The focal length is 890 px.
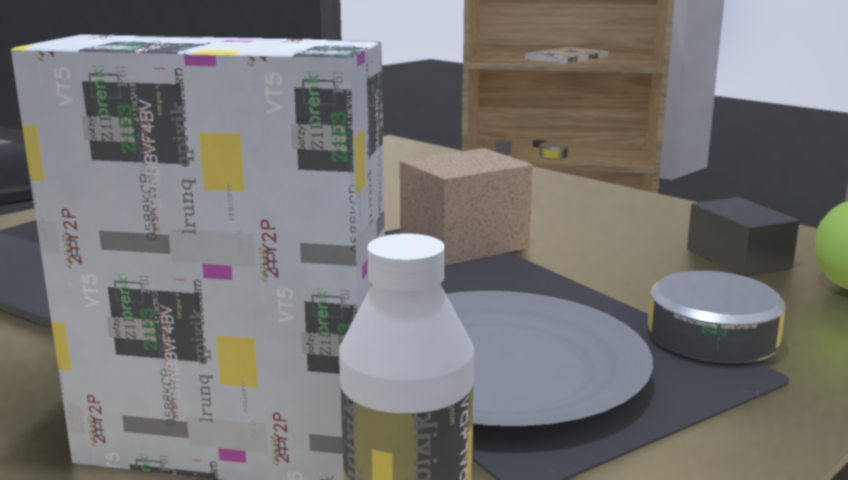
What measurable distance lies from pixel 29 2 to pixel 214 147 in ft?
1.20

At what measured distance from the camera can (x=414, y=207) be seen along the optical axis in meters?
0.76

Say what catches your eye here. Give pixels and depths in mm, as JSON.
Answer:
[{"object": "bottle", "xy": [406, 371], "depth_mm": 338}]

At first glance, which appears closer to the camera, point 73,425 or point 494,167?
point 73,425

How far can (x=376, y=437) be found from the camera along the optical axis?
34.8cm

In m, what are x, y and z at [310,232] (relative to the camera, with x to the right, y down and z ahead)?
(-0.050, -0.003, 0.396)

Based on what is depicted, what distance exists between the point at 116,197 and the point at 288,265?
85 millimetres

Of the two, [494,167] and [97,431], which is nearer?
[97,431]

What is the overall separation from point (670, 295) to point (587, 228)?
0.26 meters

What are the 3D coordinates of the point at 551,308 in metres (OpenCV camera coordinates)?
(0.088, 0.047, 0.615)

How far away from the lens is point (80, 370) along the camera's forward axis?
17.41 inches

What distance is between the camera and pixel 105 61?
38.7cm

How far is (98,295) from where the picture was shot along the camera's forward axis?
42.6 cm

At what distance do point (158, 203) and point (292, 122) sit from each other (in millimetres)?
77

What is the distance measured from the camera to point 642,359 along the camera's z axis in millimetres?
536

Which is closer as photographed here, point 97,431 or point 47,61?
point 47,61

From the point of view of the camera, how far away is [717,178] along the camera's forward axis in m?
3.46

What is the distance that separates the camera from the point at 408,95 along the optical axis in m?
5.26
